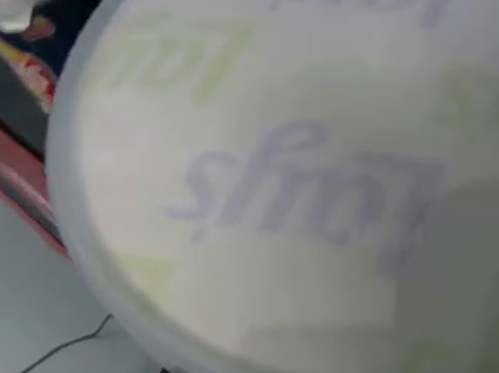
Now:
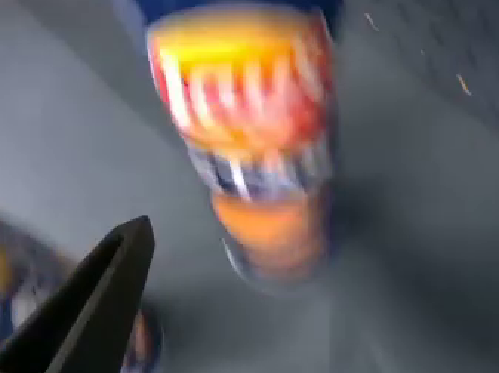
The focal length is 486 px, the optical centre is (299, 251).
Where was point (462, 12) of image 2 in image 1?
out of view
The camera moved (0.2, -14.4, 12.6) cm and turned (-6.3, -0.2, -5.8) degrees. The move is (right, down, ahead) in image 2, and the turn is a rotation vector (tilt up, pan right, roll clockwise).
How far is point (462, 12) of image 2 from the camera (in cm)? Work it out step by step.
Match in image 1: out of view, so can't triangulate
Estimated depth ~ 27.0 cm
